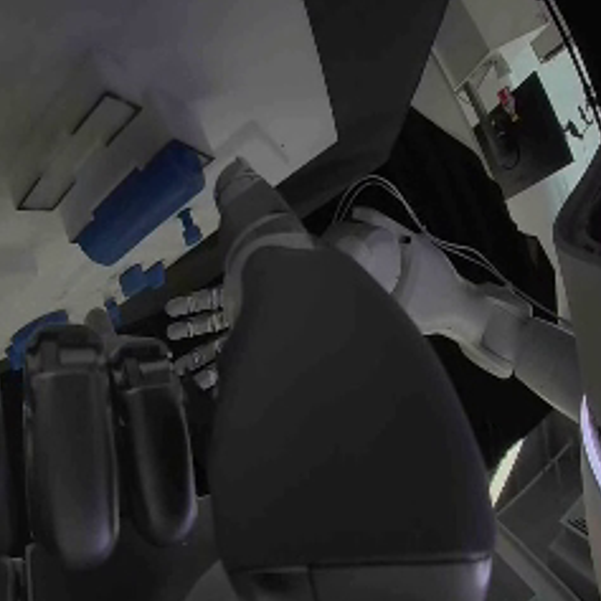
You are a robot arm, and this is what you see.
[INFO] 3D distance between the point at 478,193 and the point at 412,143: 13 in.
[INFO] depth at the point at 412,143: 55 in.
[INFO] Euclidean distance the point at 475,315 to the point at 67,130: 24 in.
